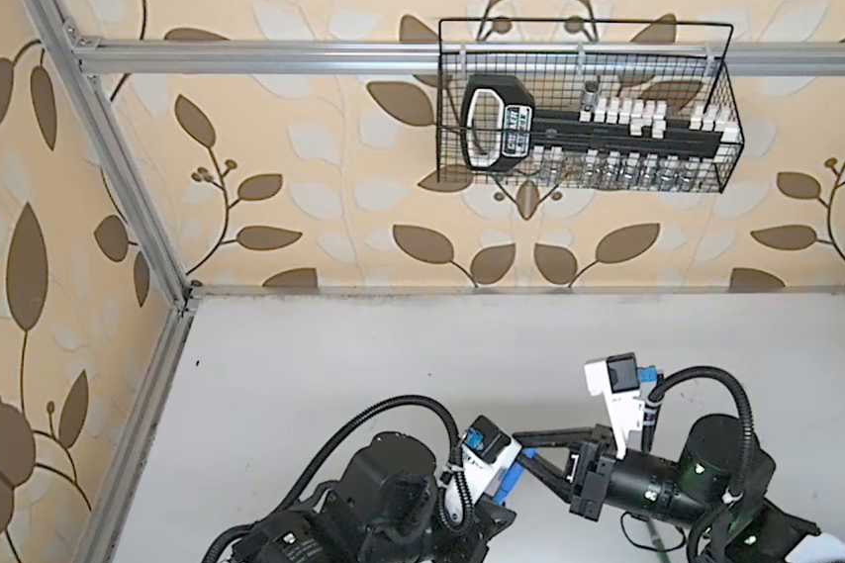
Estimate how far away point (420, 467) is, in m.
0.560
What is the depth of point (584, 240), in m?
1.179
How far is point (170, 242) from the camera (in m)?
1.197
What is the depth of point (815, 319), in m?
1.191
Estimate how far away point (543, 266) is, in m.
1.222
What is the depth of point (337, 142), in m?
1.038
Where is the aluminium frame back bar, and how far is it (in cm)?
(667, 56), 91.5 cm
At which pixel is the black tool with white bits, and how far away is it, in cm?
(633, 121), 83.2 cm
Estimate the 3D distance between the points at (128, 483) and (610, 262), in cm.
81.3
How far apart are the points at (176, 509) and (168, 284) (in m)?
0.424
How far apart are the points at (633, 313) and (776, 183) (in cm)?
29.0
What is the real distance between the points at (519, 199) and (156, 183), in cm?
55.1
